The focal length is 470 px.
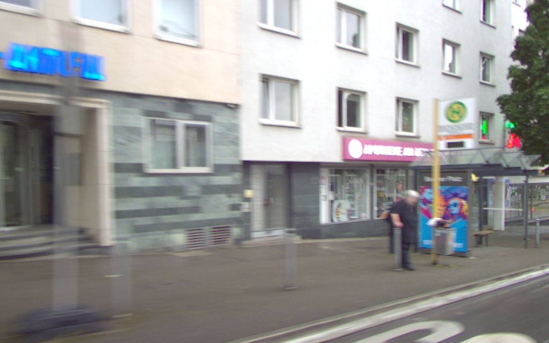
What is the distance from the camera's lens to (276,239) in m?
13.9

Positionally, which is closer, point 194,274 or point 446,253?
point 194,274

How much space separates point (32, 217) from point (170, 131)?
4072 mm

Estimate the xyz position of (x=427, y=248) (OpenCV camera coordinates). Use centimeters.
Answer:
(399, 196, 1274)

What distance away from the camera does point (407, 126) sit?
19.3 meters

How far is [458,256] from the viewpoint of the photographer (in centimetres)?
1117

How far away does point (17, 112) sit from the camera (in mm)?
10130

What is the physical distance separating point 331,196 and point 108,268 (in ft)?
32.2

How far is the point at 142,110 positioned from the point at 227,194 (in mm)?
3219

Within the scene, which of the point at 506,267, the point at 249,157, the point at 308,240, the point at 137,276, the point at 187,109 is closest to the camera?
the point at 137,276

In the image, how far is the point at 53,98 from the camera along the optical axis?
30.9ft

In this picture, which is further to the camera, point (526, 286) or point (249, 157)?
point (249, 157)

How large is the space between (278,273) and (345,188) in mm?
9849

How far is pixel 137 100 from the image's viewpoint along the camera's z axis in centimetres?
1071

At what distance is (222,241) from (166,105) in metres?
3.76

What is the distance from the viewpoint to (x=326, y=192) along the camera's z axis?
1642 cm

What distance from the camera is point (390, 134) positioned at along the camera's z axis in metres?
17.8

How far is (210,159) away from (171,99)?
5.89ft

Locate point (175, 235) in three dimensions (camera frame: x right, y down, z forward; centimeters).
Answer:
(-246, 152, 1137)

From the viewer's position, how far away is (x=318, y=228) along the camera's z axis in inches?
616

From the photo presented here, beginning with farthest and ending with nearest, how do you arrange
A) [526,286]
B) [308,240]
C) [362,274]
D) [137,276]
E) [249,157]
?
[308,240] → [249,157] → [526,286] → [362,274] → [137,276]

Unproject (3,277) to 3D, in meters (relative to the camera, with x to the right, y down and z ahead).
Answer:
(-4.35, 1.64, 7.01)

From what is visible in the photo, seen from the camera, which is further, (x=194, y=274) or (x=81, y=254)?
(x=81, y=254)
